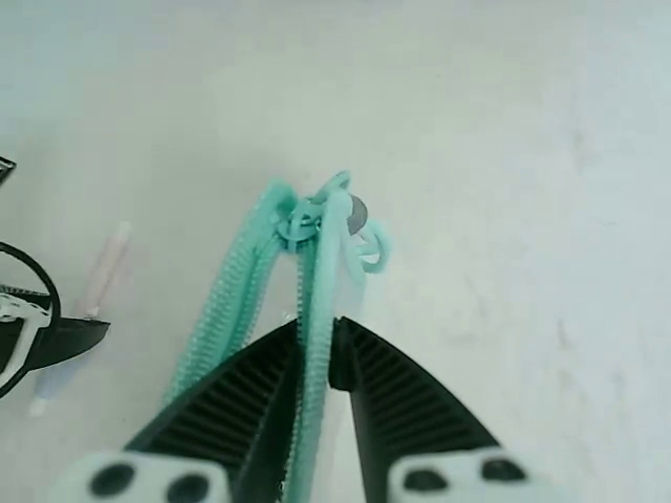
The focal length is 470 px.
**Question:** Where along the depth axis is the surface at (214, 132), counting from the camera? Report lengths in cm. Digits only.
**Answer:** 34.4

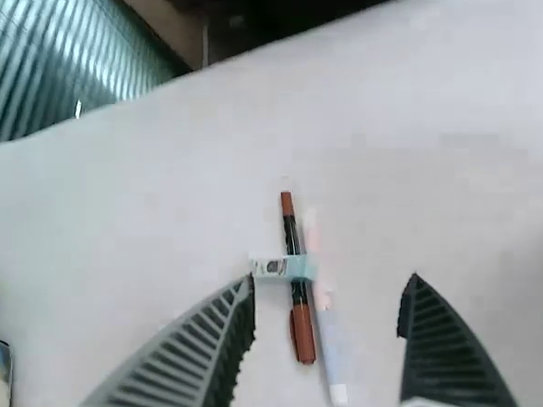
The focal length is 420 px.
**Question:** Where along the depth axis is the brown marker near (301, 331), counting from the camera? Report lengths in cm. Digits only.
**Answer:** 30.0

